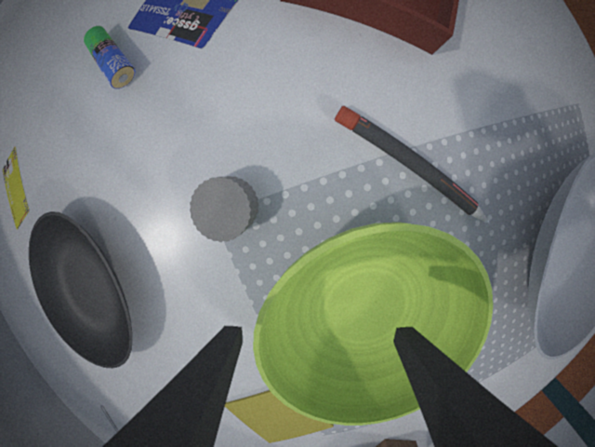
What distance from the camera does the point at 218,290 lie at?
6.61 inches

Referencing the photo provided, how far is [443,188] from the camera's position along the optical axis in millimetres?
137

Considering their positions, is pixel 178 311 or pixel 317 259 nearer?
pixel 317 259

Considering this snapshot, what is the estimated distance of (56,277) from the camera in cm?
17.2

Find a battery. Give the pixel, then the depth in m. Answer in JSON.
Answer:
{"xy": [109, 57], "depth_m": 0.120}

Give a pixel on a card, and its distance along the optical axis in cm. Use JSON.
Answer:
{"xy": [182, 20], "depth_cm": 13.1}

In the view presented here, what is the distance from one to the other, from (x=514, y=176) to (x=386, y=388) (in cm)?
18.0

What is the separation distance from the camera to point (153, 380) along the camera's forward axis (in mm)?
194

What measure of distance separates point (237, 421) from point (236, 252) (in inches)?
7.17

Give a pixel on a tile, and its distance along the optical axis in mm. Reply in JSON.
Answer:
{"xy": [273, 417], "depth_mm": 188}

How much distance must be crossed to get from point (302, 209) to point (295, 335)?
80 mm

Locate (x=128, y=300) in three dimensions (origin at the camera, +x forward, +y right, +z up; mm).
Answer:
(176, -141, -64)

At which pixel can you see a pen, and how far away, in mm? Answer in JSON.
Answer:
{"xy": [409, 160], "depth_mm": 135}

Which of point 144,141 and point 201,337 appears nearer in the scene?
point 144,141

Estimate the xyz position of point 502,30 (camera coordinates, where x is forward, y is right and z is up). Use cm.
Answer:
(11.7, 16.6, 15.6)

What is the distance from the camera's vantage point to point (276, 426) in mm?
191

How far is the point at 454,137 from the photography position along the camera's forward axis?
0.458ft

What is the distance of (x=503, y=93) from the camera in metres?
0.129

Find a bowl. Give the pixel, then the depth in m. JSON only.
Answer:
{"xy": [359, 314], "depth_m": 0.161}

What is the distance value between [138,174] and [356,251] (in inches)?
6.11

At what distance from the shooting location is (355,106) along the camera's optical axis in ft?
0.462

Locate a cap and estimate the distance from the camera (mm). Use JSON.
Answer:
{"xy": [223, 208], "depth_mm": 134}
